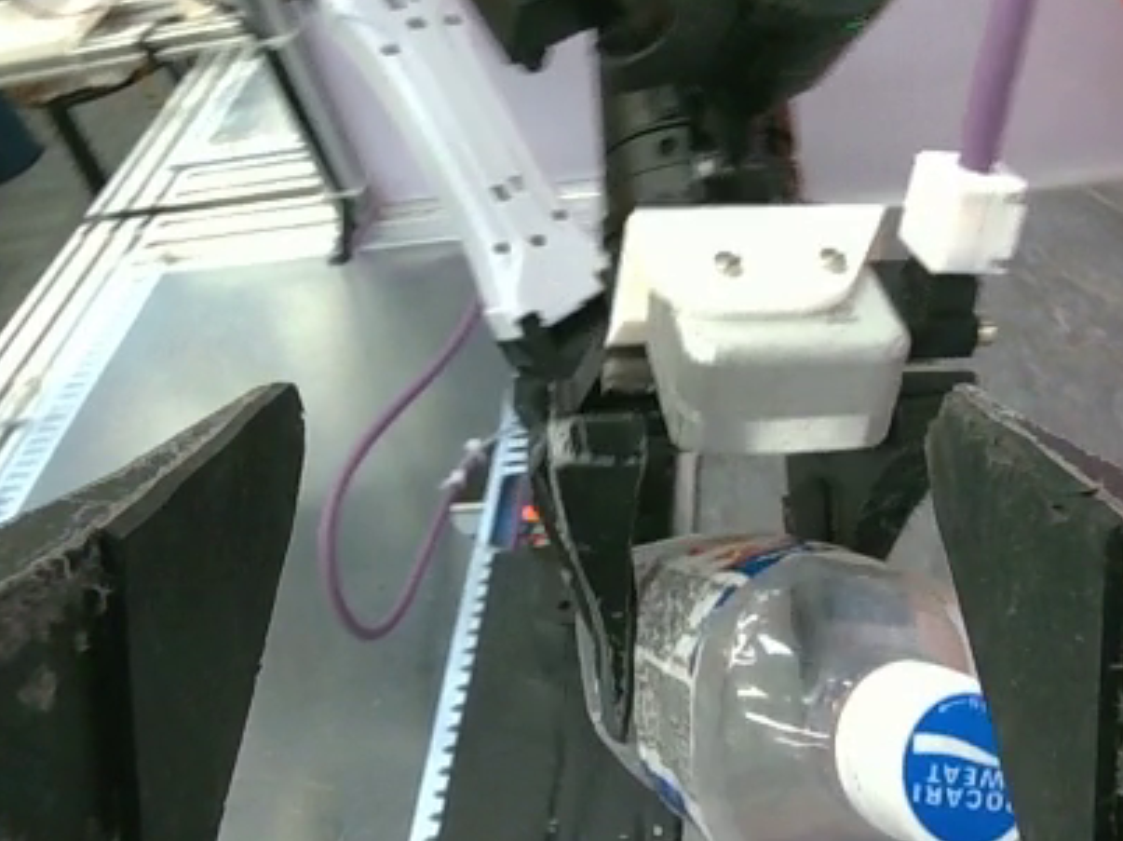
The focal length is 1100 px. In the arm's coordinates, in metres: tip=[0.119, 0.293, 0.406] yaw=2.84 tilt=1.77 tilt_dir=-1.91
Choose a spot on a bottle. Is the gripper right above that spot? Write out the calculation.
Bottle: pixel (811, 725)
Going straight down, the gripper lands at: (725, 783)
Offset right in the picture ~ 0.018 m
Offset up in the picture ~ 0.002 m
Picture right, in the arm's axes = (cos(yaw), sin(yaw)) = (cos(2.84), sin(2.84)) = (-0.955, 0.297)
Picture up, in the arm's axes = (-sin(yaw), cos(yaw)) = (-0.297, -0.955)
Move = offset right * picture right + offset up * picture up = 0.018 * (-0.955, 0.297) + 0.002 * (-0.297, -0.955) = (-0.018, 0.003) m
Target = tip + move = (0.119, 0.293) + (-0.018, 0.003) = (0.101, 0.296) m
Length of the move = sqrt((-0.018)**2 + 0.003**2) = 0.018 m
Lined up (within 0.02 m)? 0.018 < 0.02, so yes
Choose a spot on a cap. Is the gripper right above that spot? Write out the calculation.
Cap: pixel (917, 752)
Going straight down, the gripper lands at: (725, 783)
Offset right in the picture ~ 0.036 m
Offset up in the picture ~ -0.014 m, after correcting for the viewing angle (in raw pixels, the point is above the landing spot)
Picture right, in the arm's axes = (cos(yaw), sin(yaw)) = (cos(2.84), sin(2.84)) = (-0.955, 0.297)
Picture up, in the arm's axes = (-sin(yaw), cos(yaw)) = (-0.297, -0.955)
Move = offset right * picture right + offset up * picture up = 0.036 * (-0.955, 0.297) + (-0.014) * (-0.297, -0.955) = (-0.030, 0.024) m
Target = tip + move = (0.119, 0.293) + (-0.030, 0.024) = (0.089, 0.317) m
Length of the move = sqrt((-0.030)**2 + 0.024**2) = 0.038 m
Lined up (within 0.02 m)? 0.038 >= 0.02, so no
